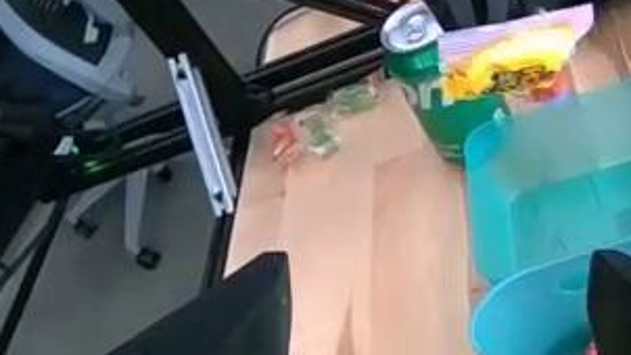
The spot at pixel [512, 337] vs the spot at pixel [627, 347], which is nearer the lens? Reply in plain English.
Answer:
Of the spot at pixel [627, 347] and the spot at pixel [512, 337], the one nearer the lens is the spot at pixel [627, 347].
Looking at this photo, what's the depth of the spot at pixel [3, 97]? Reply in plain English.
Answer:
Relative to the camera, the spot at pixel [3, 97] sits at a depth of 733 mm.
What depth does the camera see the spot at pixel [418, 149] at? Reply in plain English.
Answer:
Measured from the camera, the spot at pixel [418, 149] is 561 mm away.
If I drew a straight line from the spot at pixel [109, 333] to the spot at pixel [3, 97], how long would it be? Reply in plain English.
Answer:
The segment joining the spot at pixel [109, 333] and the spot at pixel [3, 97] has a length of 1328 mm.
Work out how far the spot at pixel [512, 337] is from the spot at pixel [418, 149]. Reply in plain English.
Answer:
As the crow flies, the spot at pixel [512, 337] to the spot at pixel [418, 149] is 232 mm.
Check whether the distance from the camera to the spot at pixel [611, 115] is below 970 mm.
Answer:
Yes
